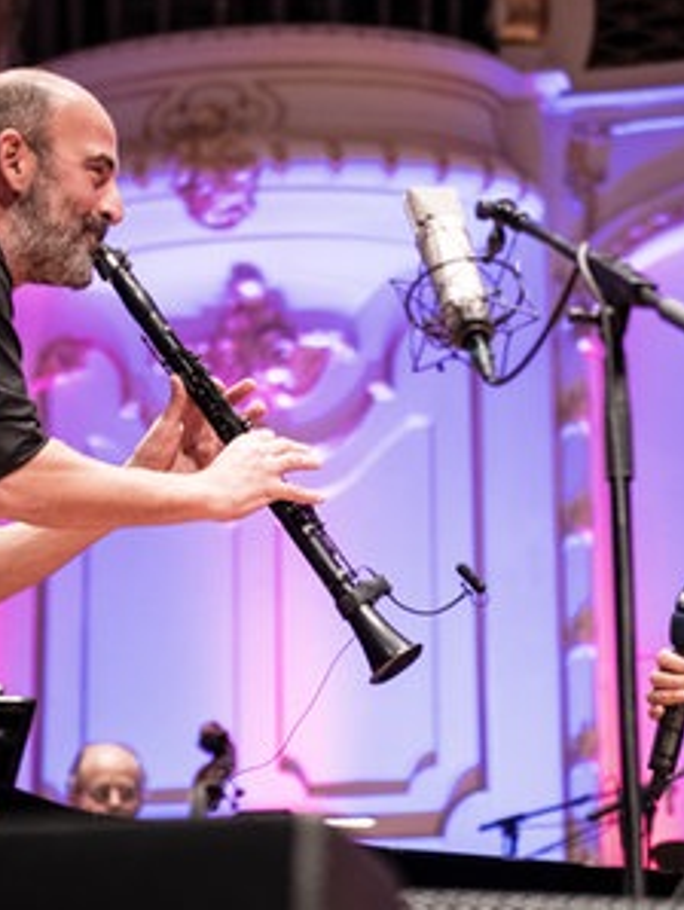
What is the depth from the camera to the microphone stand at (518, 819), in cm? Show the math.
Edge pixels: (480, 831), (601, 791)
True span across the view: about 34.6 cm
Span in the image = sqrt((601 - 480)^2 + (831 - 791)^2) = 127 px
Focal length: about 2360 px
Depth = focal length * true span / span in the image = 2360 * 34.6 / 127 = 643.0 cm
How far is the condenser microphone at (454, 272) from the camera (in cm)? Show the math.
Edge pixels: (429, 185), (486, 381)
True span across the view: about 25.7 cm
Span in the image = sqrt((486 - 429)^2 + (381 - 185)^2) = 204 px
Depth = focal length * true span / span in the image = 2360 * 25.7 / 204 = 297.3 cm
